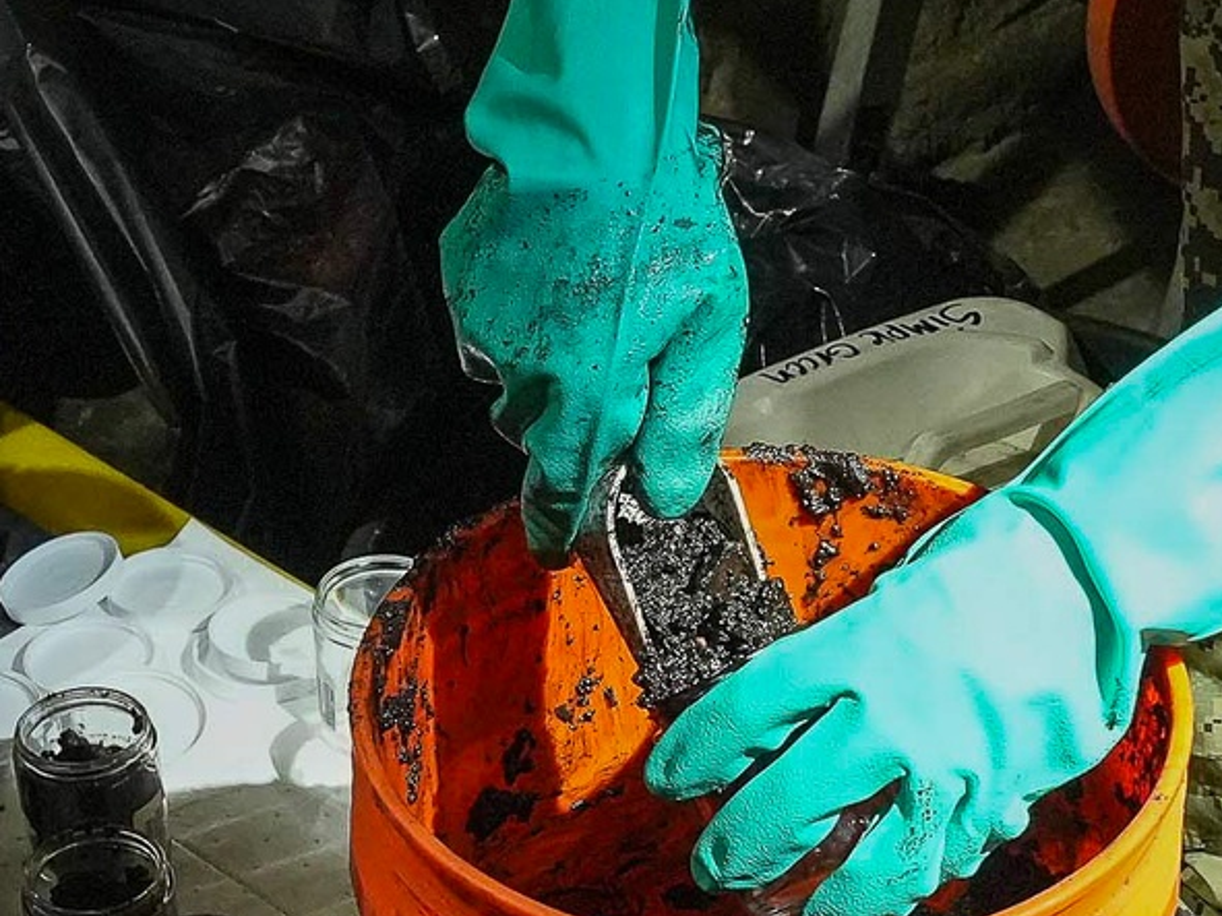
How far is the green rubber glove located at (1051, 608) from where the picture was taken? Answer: 120 cm
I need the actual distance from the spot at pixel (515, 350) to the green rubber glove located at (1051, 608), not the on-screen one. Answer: 24 cm
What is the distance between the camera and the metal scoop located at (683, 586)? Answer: 133 cm
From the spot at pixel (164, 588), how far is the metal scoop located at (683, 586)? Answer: 43 cm
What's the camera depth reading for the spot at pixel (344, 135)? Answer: 197 cm
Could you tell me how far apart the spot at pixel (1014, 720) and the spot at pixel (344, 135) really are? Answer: 89 cm
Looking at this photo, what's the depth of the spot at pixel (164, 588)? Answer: 165 cm
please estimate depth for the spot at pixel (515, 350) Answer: 131 cm
